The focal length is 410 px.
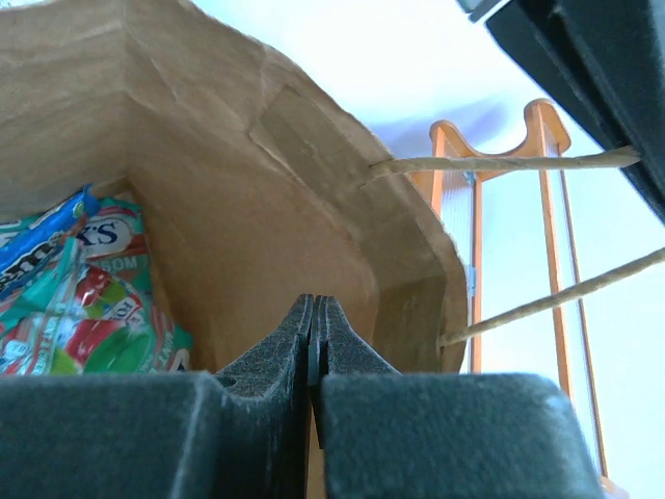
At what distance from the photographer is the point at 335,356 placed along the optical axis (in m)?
0.09

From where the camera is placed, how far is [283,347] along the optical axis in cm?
9.3

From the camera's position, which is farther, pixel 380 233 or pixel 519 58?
pixel 380 233

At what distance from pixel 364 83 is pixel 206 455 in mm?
648

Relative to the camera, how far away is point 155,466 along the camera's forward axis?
0.097 feet

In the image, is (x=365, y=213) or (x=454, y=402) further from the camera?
(x=365, y=213)

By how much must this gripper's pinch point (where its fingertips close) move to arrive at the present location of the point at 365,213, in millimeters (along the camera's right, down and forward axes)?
(19, -33, 13)

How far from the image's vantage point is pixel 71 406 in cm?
3.2

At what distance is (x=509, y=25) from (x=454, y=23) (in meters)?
0.49

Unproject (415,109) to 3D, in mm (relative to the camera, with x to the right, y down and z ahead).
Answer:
(131, -231, 664)

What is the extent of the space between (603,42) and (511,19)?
0.03m

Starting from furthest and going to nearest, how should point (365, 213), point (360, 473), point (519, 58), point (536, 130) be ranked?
point (536, 130) > point (365, 213) > point (519, 58) > point (360, 473)

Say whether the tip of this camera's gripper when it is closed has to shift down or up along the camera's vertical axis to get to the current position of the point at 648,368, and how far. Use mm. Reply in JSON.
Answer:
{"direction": "down", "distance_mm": 140}

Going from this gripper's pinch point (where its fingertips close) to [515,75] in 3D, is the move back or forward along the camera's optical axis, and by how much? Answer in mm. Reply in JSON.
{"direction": "forward", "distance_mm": 436}

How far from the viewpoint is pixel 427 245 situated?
0.485 feet

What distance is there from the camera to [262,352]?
9.1 centimetres

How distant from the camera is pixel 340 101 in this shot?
25.76 inches

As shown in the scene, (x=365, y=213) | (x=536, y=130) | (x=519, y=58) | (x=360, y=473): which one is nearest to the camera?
(x=360, y=473)

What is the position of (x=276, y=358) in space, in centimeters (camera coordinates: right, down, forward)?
(-1.2, 2.3, 8.7)

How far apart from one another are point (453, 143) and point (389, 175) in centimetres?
55.2

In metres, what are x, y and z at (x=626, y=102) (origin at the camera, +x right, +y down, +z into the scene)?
(0.061, -0.031, 0.085)

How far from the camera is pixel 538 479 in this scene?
0.03 metres

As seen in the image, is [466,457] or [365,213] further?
[365,213]

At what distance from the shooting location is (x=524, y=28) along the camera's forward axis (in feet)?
0.31

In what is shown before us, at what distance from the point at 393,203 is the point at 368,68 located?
19.97 inches

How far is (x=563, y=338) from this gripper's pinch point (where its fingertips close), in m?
0.35

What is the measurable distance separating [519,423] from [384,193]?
0.402 ft
